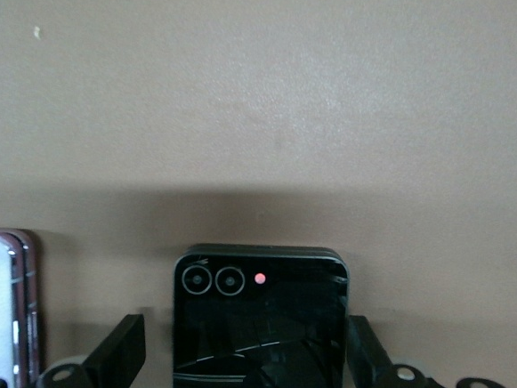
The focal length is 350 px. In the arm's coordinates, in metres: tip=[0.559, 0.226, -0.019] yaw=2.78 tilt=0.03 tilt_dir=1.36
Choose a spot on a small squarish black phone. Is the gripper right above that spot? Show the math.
Small squarish black phone: pixel (261, 323)
Spot straight below the gripper: (246, 323)
Offset right in the image ≈ 0.007 m
Offset up in the image ≈ 0.012 m
Image right, in the arm's axes = (cos(yaw), sin(yaw)) = (cos(2.78), sin(2.78)) = (-0.935, 0.354)
Image up, in the arm's axes = (-sin(yaw), cos(yaw)) = (-0.354, -0.935)
Move = offset right × image right + offset up × image up = 0.007 × (-0.935, 0.354) + 0.012 × (-0.354, -0.935) = (-0.011, -0.009) m
New position = tip + move = (0.559, 0.226) + (-0.011, -0.009) = (0.548, 0.217) m
Distance to move = √((-0.011)² + (-0.009)²) = 0.014 m
Lined up (within 0.02 m)? 0.014 < 0.02, so yes
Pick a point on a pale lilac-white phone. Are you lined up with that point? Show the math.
Pale lilac-white phone: pixel (3, 305)
Spot straight below the gripper: (246, 323)
Offset right in the image ≈ -0.093 m
Offset up in the image ≈ 0.023 m
Image right, in the arm's axes = (cos(yaw), sin(yaw)) = (cos(2.78), sin(2.78)) = (-0.935, 0.354)
Image up, in the arm's axes = (-sin(yaw), cos(yaw)) = (-0.354, -0.935)
Move = offset right × image right + offset up × image up = -0.093 × (-0.935, 0.354) + 0.023 × (-0.354, -0.935) = (0.079, -0.054) m
New position = tip + move = (0.559, 0.226) + (0.079, -0.054) = (0.638, 0.172) m
Distance to move = √(0.079² + (-0.054)²) = 0.096 m
Lined up (within 0.02 m)? 0.096 ≥ 0.02, so no
